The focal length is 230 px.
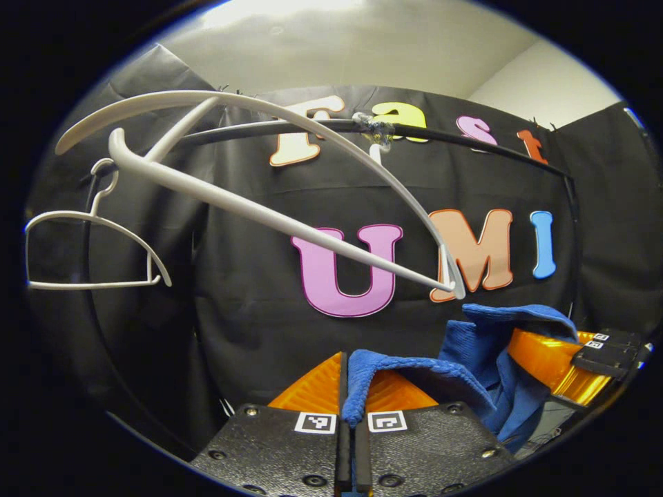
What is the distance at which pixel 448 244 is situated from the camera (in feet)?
1.82

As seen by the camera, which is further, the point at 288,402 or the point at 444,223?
the point at 444,223

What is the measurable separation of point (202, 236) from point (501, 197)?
0.99m

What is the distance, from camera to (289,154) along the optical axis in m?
0.62

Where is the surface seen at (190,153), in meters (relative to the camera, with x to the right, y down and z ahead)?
(-0.460, -0.343, 0.538)

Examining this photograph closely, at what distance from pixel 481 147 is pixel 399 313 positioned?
50.8cm

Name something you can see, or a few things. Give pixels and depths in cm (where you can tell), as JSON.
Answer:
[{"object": "blue knitted garment", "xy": [472, 359], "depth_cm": 13.2}, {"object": "bare white hanger", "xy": [267, 217]}, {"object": "black rail", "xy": [461, 141], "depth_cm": 20.9}]

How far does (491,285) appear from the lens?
53.9cm

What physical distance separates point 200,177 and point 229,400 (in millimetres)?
861

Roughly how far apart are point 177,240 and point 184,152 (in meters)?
0.31

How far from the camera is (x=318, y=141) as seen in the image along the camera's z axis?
0.63 meters

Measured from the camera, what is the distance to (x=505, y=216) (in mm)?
549

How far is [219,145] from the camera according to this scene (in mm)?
629

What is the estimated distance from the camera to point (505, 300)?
0.53 m

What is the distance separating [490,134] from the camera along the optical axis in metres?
0.61

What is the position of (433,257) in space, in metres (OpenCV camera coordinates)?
(0.287, 0.029, 0.576)

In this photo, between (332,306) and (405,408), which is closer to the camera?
(405,408)

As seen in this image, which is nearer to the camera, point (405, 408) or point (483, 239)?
point (405, 408)
